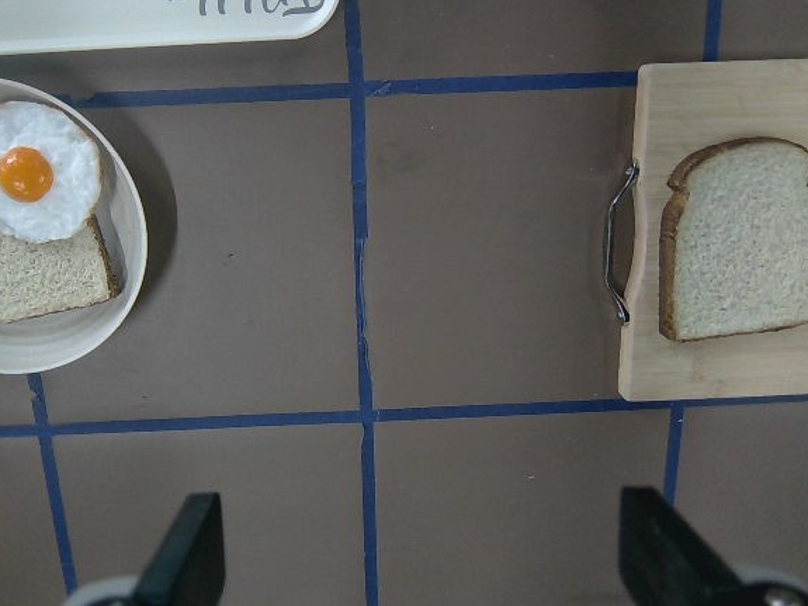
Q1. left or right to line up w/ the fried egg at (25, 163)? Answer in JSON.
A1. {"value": "left"}

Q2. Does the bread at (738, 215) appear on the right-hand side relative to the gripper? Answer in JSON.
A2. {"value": true}

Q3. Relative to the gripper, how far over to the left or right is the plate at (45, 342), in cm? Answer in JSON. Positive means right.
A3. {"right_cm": -24.0}

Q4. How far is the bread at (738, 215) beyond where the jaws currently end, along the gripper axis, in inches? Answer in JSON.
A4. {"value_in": 11.2}

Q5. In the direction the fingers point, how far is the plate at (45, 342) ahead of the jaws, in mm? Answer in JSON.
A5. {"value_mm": 291}

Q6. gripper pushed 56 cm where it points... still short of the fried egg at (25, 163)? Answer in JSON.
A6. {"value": false}

